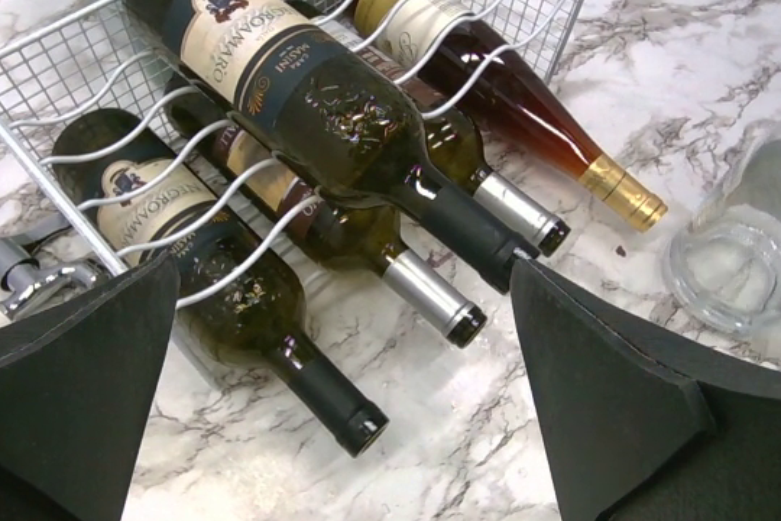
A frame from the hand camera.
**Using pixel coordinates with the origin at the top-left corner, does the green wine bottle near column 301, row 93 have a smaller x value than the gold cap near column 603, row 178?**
yes

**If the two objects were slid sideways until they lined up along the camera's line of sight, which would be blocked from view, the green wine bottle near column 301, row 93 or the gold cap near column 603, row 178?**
the gold cap

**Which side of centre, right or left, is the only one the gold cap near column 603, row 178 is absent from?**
left

